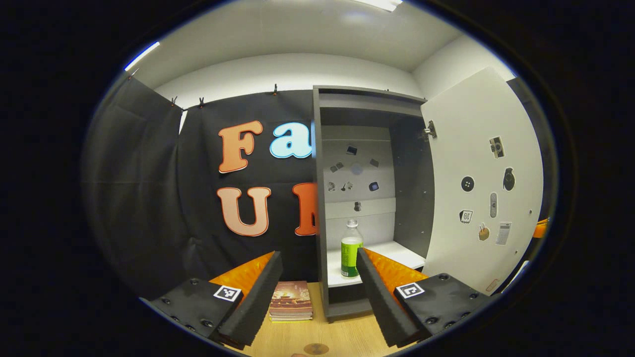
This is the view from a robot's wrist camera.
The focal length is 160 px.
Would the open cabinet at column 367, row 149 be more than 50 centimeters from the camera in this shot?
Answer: Yes.
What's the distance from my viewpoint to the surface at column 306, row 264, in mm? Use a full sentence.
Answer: Looking through the camera, the surface at column 306, row 264 is about 776 millimeters away.
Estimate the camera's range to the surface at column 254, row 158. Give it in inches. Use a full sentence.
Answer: The surface at column 254, row 158 sits 32.3 inches from the camera.
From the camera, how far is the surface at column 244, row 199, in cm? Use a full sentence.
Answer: From where the picture was taken, the surface at column 244, row 199 is about 79.2 centimeters away.
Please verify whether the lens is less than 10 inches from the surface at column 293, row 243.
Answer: No.
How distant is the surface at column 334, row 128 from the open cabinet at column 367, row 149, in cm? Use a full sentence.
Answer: The real-world distance between the open cabinet at column 367, row 149 and the surface at column 334, row 128 is approximately 19.0 centimeters.
